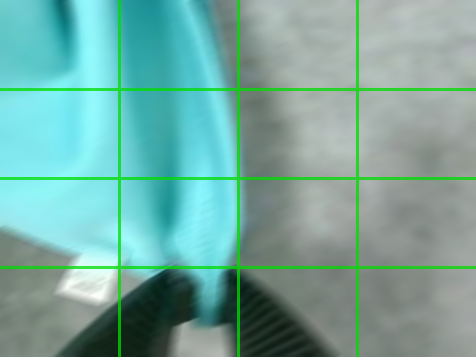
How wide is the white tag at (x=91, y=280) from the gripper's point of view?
0.018 meters.

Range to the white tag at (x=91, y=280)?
0.155 meters.

